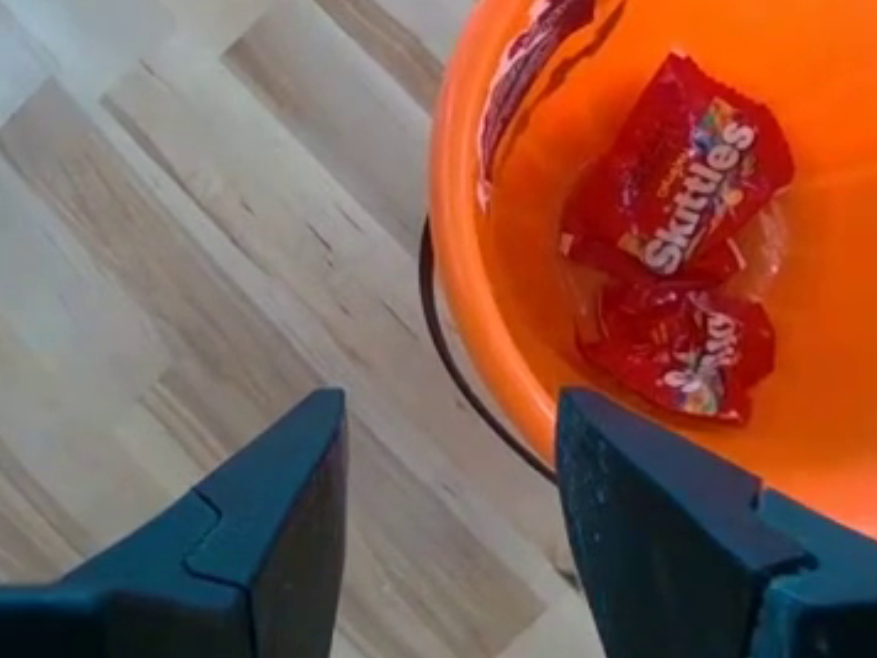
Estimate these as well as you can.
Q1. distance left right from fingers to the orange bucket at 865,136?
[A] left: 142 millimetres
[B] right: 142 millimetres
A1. B

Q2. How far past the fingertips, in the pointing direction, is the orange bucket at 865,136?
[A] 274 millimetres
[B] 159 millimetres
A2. B

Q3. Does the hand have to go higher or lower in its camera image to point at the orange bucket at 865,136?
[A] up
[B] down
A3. A

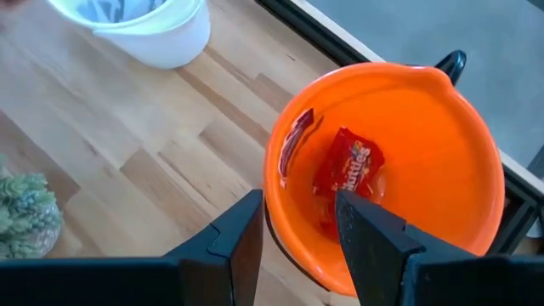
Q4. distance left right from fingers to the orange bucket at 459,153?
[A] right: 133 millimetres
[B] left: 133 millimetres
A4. A

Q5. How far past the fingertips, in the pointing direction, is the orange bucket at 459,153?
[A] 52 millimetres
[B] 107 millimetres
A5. B

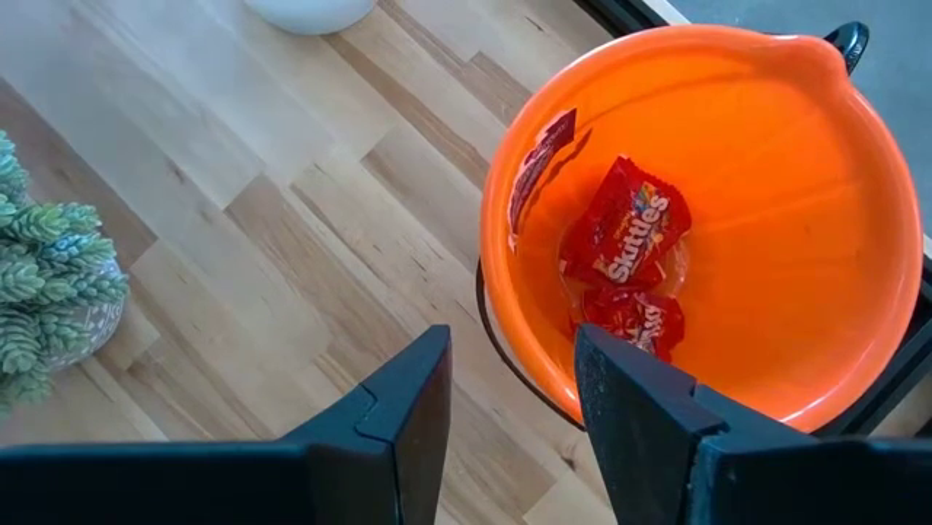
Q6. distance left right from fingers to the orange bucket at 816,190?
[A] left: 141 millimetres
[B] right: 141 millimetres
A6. B

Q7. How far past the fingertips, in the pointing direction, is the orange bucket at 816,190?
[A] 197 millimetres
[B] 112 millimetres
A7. B

